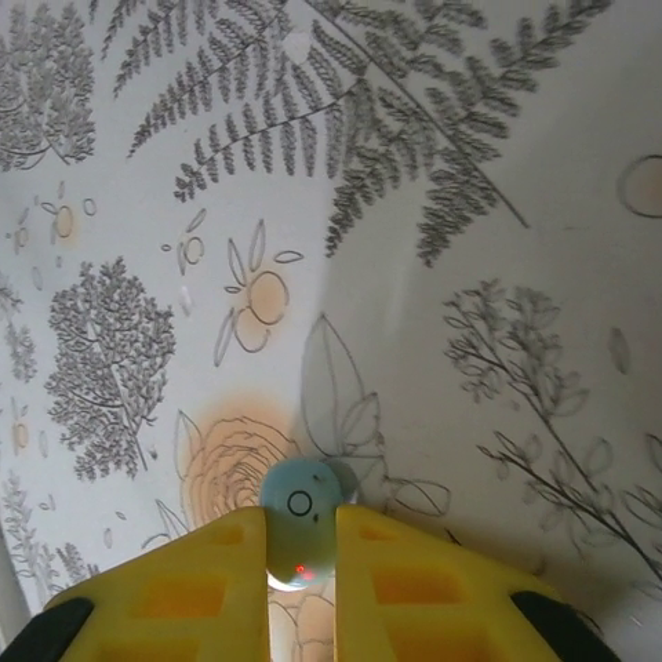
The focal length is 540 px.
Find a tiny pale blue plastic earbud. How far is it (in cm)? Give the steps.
Location: (299, 495)
Endpoints: (301, 459), (301, 588)
Size in pixels = 588 - 459 = 129 px
True size ≈ 2.3 cm
Depth = focal length * true size / size in pixels = 540 * 2.3 / 129 = 9.6 cm
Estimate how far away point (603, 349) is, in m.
0.07
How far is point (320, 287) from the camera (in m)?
0.10
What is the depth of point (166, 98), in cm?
12.7
